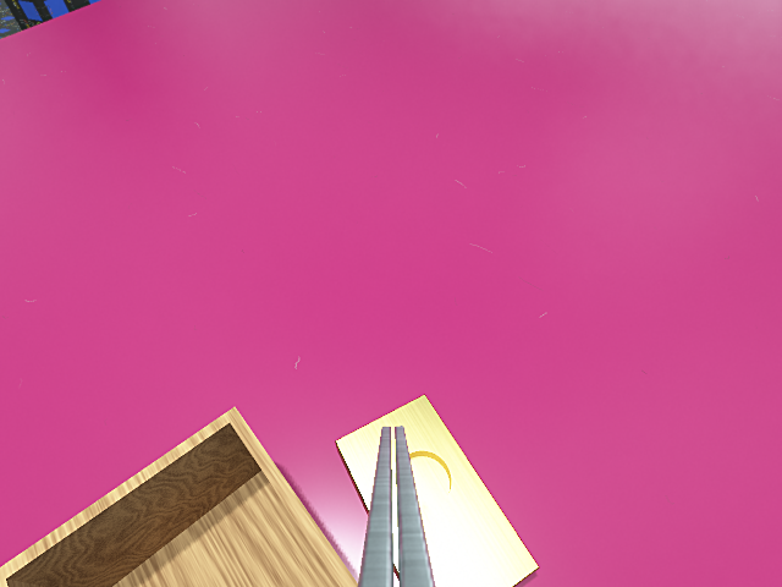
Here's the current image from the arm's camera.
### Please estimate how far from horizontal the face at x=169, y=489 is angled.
90°

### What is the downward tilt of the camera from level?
50°

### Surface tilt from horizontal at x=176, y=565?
0°

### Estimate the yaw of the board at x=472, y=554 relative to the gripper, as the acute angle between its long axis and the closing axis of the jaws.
62°

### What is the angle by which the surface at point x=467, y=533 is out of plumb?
90°

